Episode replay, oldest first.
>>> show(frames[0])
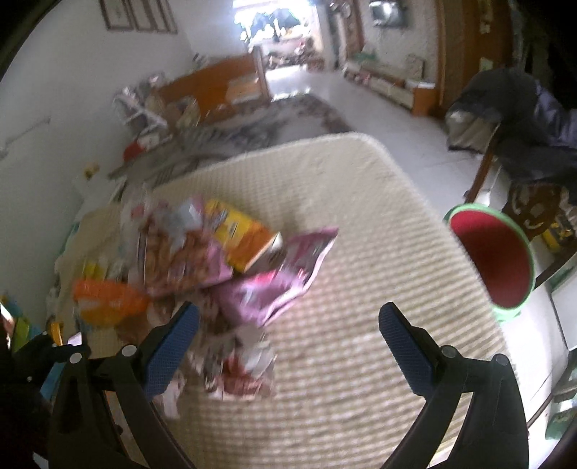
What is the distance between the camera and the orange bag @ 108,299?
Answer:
15.8 centimetres.
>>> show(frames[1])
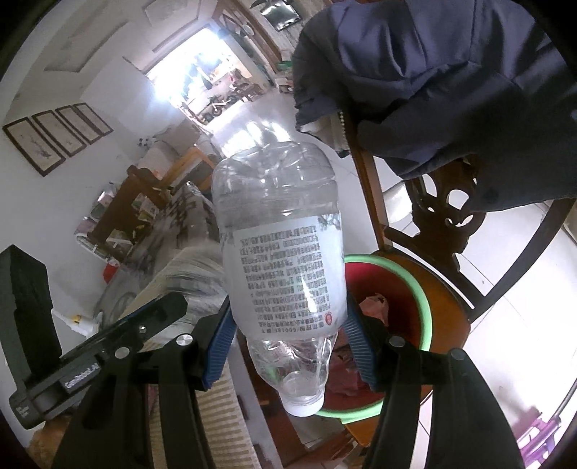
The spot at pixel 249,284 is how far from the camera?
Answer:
8.6 centimetres.
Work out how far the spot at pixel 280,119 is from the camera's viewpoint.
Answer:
254.6 centimetres.
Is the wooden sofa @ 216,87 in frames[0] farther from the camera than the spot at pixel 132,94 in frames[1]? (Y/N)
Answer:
N.
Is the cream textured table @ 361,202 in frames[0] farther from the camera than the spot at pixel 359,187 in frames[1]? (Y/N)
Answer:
N.
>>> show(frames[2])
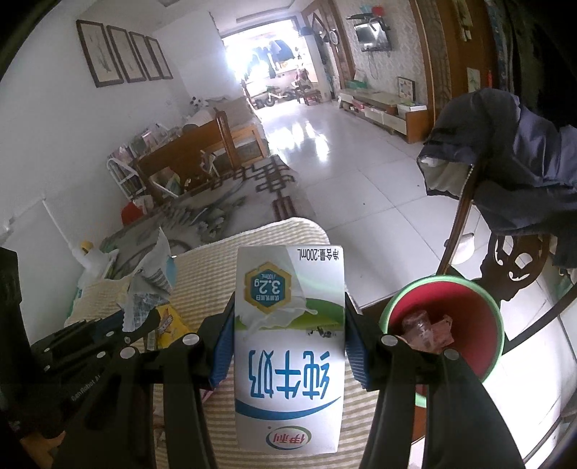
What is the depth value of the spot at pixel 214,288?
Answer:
38.0 centimetres.
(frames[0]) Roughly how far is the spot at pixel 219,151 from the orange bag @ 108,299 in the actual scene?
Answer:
41.3 centimetres.
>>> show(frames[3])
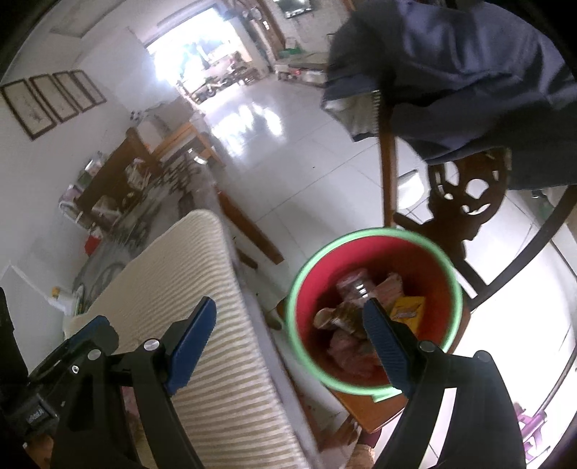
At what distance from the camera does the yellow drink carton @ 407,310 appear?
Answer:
32.2 centimetres.
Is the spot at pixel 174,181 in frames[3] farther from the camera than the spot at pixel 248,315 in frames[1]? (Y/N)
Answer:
Y.
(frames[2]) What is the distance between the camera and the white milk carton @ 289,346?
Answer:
8.4 centimetres.
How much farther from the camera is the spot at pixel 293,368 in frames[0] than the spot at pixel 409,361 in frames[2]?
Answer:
12.7 centimetres.
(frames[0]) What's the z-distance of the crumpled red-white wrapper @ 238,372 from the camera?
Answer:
13.6 centimetres.
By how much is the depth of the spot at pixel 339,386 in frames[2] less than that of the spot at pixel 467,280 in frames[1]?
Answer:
27.0 centimetres.
